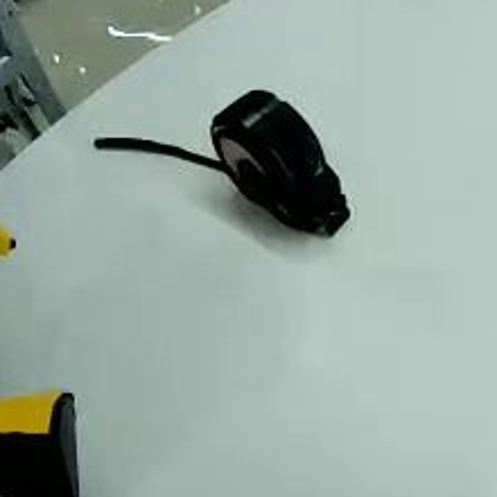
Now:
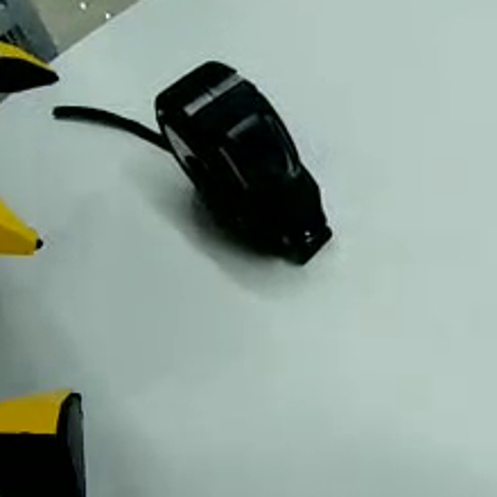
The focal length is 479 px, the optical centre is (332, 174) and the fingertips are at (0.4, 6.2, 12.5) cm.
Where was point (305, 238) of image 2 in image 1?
[331, 216]
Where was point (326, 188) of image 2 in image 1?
[344, 181]
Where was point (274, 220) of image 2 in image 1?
[306, 206]
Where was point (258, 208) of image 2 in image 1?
[294, 198]
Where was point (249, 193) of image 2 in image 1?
[291, 181]
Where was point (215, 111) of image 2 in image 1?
[265, 123]
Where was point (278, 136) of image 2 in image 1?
[311, 141]
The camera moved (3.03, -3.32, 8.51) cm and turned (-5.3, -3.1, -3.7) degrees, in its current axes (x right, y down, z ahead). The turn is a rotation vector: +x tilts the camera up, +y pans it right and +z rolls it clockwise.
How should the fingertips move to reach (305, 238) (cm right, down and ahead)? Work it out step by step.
In image 1: (331, 216)
Lens distortion: small
Corrected for the turn = (331, 216) rotated by (5.3, 3.1, 3.7) degrees = (356, 172)
Disparity in y = 172 - 238 = -66 px
Pixels from centre = 172 - 174 = -2 px
Depth = (focal length * move down - pixels from centre * move ahead) / disparity = (479 * (-3.32) - (-2) * 8.51) / (-66) = (-1590.28 - (-17.02)) / (-66) = -1573.26 / (-66) = 23.8 cm
Right of the camera = (x - centre x) * depth / focal length = (305 - 332) * 23.8 / 479 = -1.3 cm
Down from the camera = (y - centre y) * depth / focal length = (238 - 174) * 23.8 / 479 = 3.2 cm
From the fingertips = (right, down, depth) - fingertips = (-1.3, 3.2, 23.8) - (0.4, 6.2, 12.5) = (-1.7, -3.0, 11.3) cm
If I closed now, would that point be between the fingertips? no
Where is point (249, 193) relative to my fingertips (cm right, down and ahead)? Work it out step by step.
In image 1: (291, 181)
Lens distortion: small
Corrected for the turn = (291, 181) rotated by (5.3, 3.1, 3.7) degrees = (318, 135)
Disparity in x = 318 - 249 = 69 px
Pixels from centre = 318 - 332 = -14 px
Depth = (focal length * move right - pixels from centre * move ahead) / disparity = (479 * 3.03 - (-14) * 8.51) / 69 = (1451.37 - (-119.14)) / 69 = 1570.51 / 69 = 22.8 cm
Right of the camera = (x - centre x) * depth / focal length = (249 - 332) * 22.8 / 479 = -4.0 cm
Down from the camera = (y - centre y) * depth / focal length = (193 - 174) * 22.8 / 479 = 0.9 cm
From the fingertips = (right, down, depth) - fingertips = (-4.0, 0.9, 22.8) - (0.4, 6.2, 12.5) = (-4.4, -5.3, 10.3) cm
If I closed now, would that point be between the fingertips? no
